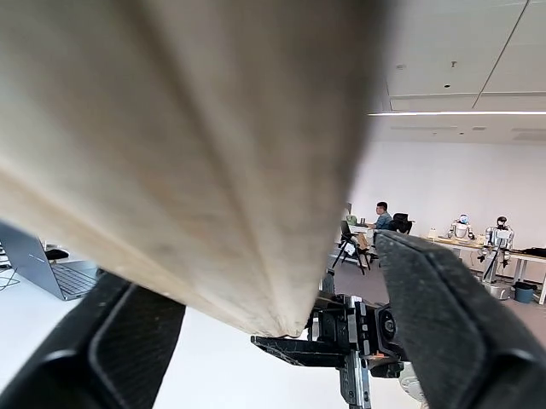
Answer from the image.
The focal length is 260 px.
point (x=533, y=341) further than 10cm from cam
Nope
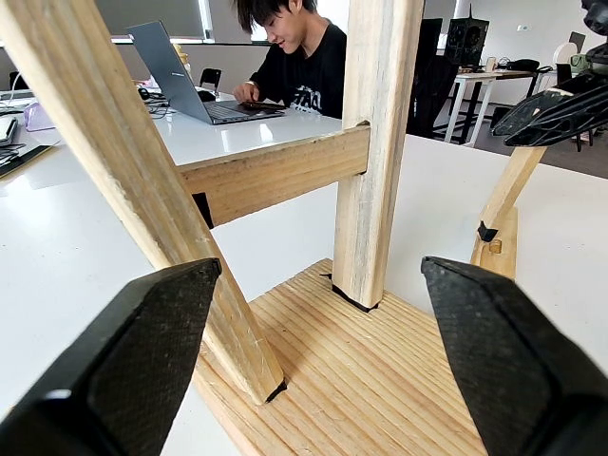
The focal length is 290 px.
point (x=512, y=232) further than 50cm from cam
Nope
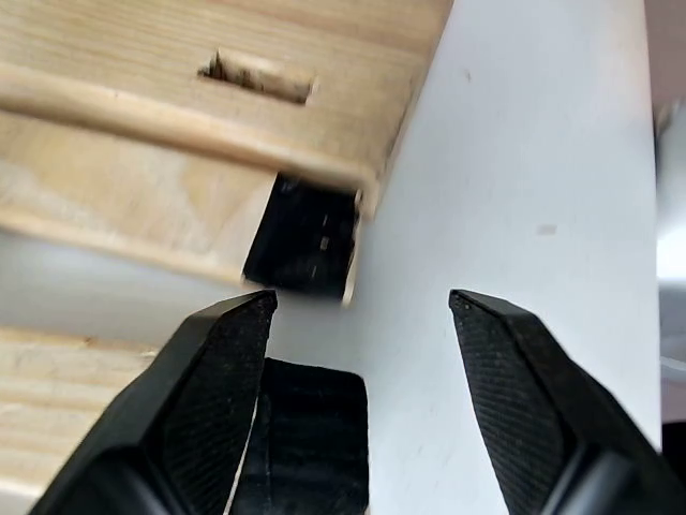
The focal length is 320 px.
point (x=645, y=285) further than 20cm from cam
Nope
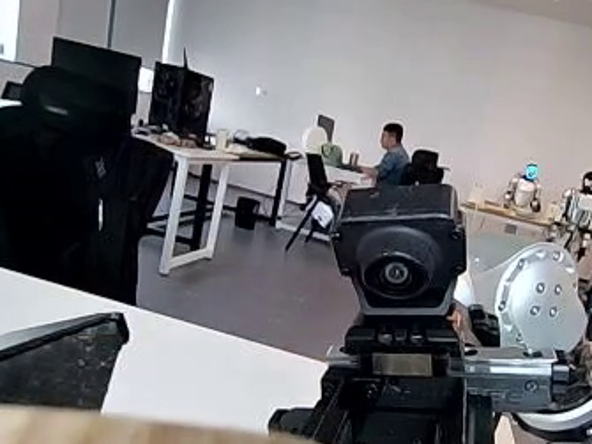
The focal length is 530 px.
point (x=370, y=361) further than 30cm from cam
Nope
